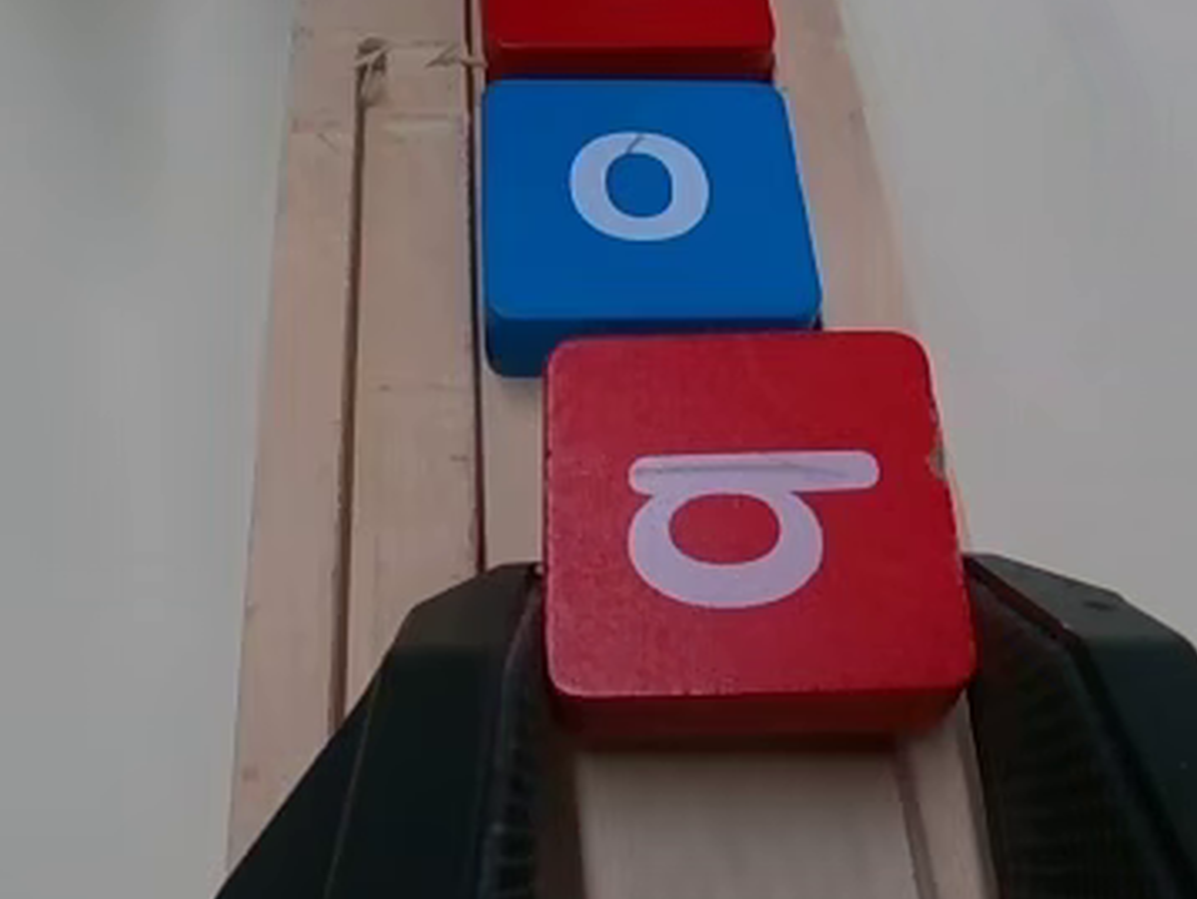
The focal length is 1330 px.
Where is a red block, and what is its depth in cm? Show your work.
Location: (750, 512)
Edge pixels: (546, 534), (954, 534)
Apparent span = 954 - 546 = 408 px
Real span ≈ 2.9 cm
Distance = focal length × real span / apparent span = 1330 × 2.9 / 408 = 9.5 cm
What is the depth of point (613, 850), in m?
0.092
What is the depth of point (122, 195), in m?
0.134
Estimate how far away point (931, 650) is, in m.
0.089
